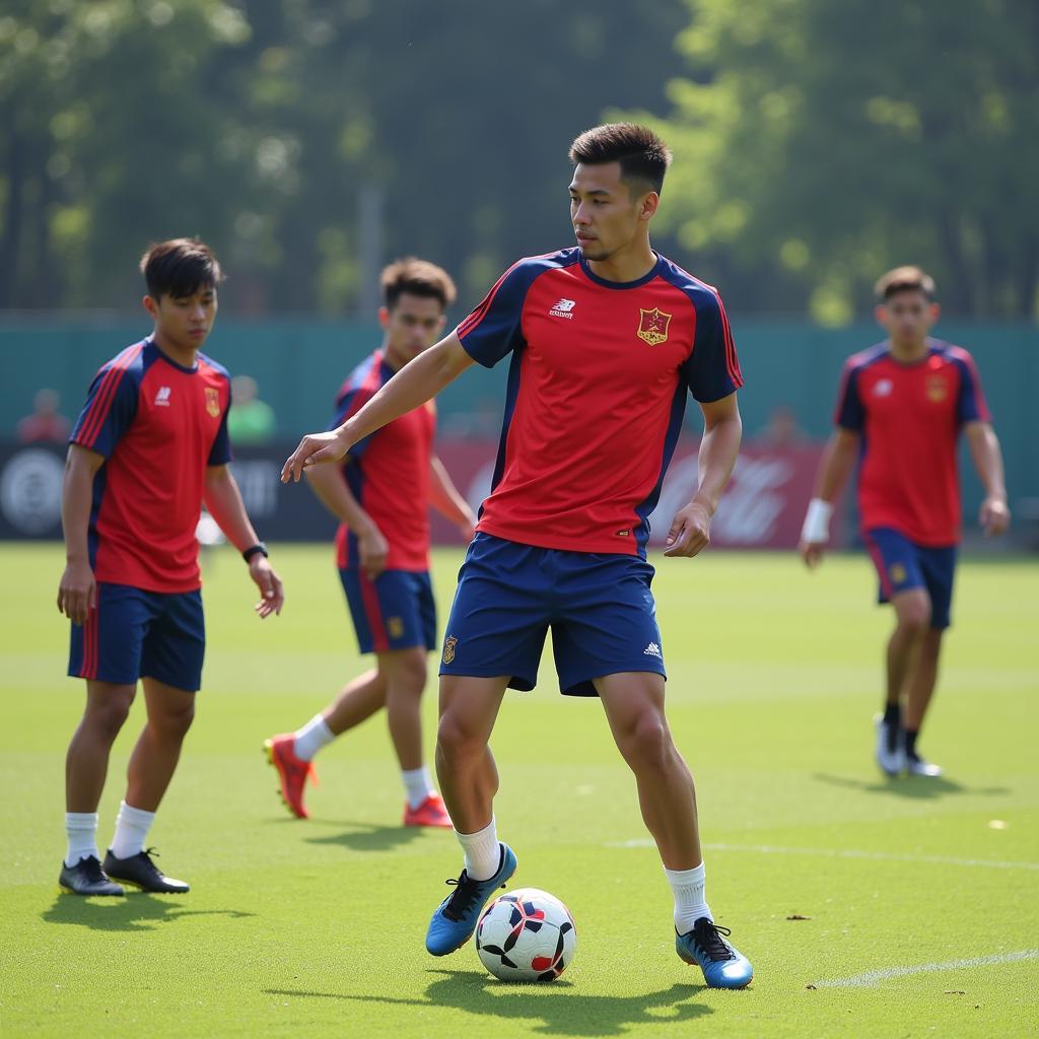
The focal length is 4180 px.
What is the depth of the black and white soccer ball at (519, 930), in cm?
1220.3
